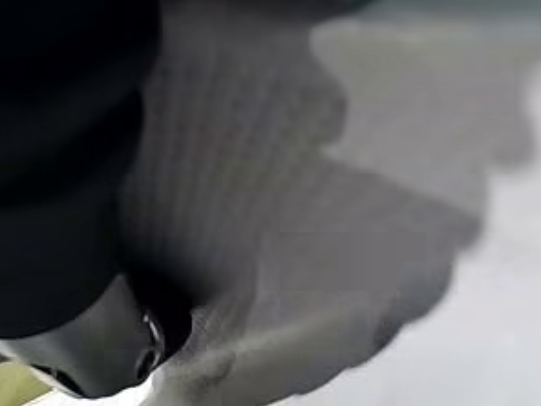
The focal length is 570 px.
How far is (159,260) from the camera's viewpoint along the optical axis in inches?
3.38

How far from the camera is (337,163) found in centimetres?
7.7

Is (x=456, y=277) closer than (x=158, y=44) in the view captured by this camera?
No

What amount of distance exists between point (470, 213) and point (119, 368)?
58 mm

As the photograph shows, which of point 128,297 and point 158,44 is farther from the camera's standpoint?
point 128,297

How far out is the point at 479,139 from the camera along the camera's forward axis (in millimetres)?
78

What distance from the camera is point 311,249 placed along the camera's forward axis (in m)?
0.084

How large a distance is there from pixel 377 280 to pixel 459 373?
1.8 centimetres

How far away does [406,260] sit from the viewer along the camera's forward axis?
86mm

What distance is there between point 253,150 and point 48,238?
27 mm

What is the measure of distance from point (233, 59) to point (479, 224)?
0.136 ft

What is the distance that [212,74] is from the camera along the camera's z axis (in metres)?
0.068

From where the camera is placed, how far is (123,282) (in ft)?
0.272

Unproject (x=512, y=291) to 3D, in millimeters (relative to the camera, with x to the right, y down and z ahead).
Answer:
(35, 13, 84)

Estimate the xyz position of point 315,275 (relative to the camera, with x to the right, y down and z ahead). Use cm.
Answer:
(0.7, 1.1, 8.8)

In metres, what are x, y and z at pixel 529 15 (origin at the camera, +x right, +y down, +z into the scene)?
(0.030, -0.021, 0.072)

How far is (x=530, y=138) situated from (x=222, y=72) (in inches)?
1.60

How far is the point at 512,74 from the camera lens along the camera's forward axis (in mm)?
74

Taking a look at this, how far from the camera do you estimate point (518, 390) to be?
7.9 cm
